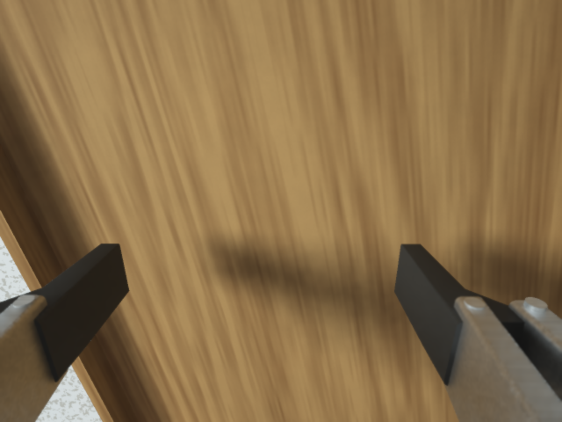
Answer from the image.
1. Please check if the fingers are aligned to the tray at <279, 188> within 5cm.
yes
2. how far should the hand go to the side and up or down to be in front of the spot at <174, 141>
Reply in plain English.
3.5cm to the left and 4.4cm up should do it.
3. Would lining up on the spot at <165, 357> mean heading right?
no
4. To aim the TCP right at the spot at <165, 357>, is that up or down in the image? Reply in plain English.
It has to go down to point at the spot at <165, 357>.
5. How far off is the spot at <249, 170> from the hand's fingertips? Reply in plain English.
4.1cm away.
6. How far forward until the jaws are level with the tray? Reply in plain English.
Roughly 2.4cm ahead of the tips.
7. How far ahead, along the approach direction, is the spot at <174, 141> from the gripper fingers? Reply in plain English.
Estimated 2.5cm.
